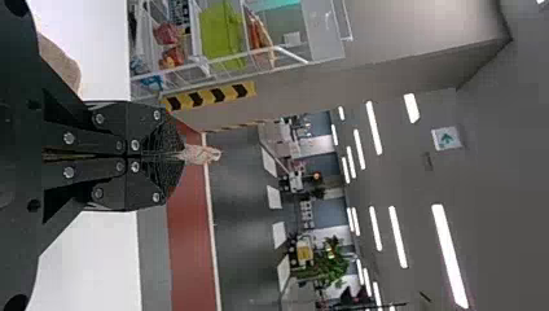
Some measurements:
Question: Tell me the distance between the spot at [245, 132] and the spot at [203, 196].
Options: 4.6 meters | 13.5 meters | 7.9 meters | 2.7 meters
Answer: 2.7 meters

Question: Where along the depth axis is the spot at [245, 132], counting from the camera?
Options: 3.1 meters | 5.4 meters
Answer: 5.4 meters

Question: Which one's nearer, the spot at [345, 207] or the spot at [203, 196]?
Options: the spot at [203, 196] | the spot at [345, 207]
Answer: the spot at [203, 196]

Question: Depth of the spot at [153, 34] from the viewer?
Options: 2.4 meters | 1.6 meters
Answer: 1.6 meters

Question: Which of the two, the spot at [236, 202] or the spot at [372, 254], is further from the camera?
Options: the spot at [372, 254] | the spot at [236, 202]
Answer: the spot at [372, 254]

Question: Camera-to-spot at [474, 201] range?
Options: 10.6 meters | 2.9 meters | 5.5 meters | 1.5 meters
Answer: 2.9 meters

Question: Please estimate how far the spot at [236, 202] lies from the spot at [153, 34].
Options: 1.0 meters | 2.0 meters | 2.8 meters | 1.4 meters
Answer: 2.8 meters

